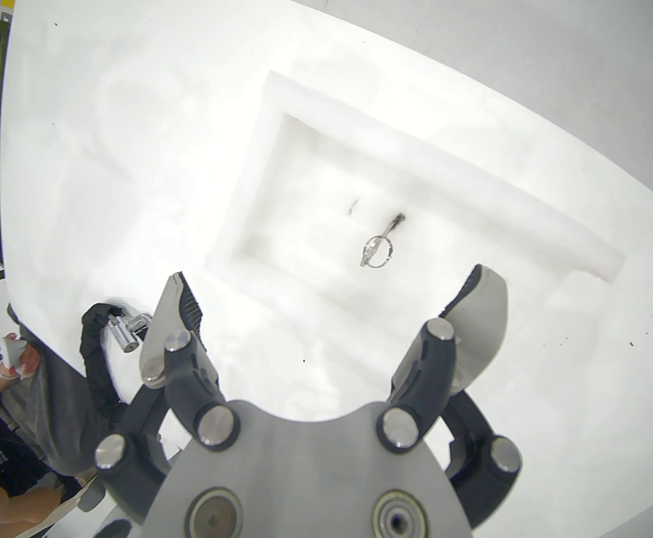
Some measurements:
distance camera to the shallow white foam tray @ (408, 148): 0.160 meters
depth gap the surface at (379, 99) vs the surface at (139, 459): 0.113 meters
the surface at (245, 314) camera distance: 0.274 meters
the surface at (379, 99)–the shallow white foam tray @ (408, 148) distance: 0.050 meters
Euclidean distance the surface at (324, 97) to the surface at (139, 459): 0.230 meters
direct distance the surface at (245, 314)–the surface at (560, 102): 0.323 meters
